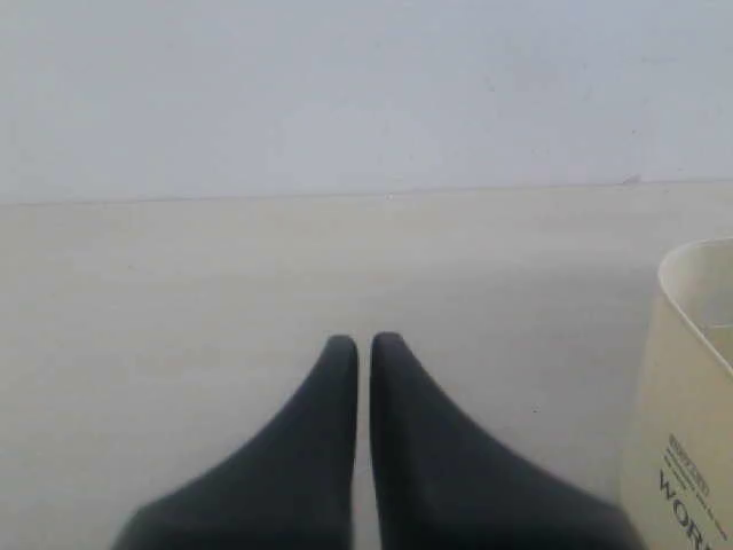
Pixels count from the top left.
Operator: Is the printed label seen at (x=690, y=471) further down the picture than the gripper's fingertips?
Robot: Yes.
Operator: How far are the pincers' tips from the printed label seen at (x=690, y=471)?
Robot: The gap between the jaw tips and the printed label seen at (x=690, y=471) is about 18.4 centimetres.
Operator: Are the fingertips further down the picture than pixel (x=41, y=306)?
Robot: Yes.
